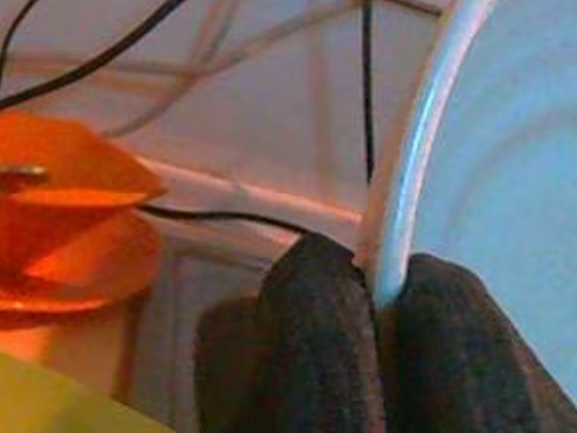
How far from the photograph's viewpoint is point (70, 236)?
0.406 m

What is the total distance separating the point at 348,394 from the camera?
66 mm

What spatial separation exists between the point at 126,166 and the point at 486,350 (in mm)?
399

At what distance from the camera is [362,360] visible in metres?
0.070

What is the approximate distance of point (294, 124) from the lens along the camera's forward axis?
1.937 feet

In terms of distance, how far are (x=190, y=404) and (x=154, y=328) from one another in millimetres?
66

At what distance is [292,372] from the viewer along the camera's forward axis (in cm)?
6.9

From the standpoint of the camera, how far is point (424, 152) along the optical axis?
0.280ft

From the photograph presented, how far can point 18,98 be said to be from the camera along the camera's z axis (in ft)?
1.714

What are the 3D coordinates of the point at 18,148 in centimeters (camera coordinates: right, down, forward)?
(-15.8, -3.9, 47.8)

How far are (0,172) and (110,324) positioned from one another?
3.66 inches

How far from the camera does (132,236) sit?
468 millimetres

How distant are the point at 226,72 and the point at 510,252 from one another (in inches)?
17.95

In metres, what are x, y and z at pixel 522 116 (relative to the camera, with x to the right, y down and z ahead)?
(0.040, -0.017, 0.136)

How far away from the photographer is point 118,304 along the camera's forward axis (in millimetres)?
419

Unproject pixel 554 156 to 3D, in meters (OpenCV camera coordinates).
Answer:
(0.048, -0.010, 0.143)
